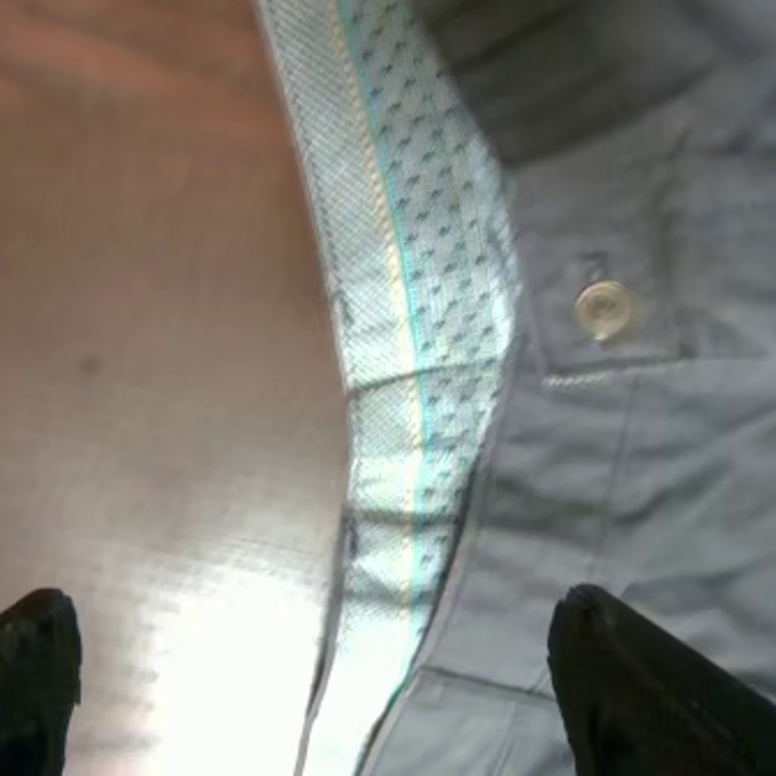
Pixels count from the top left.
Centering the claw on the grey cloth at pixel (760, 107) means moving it 124 mm right and 45 mm up.
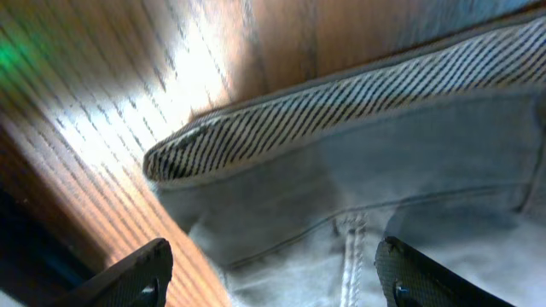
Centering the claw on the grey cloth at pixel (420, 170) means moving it 48 mm right and 28 mm up.
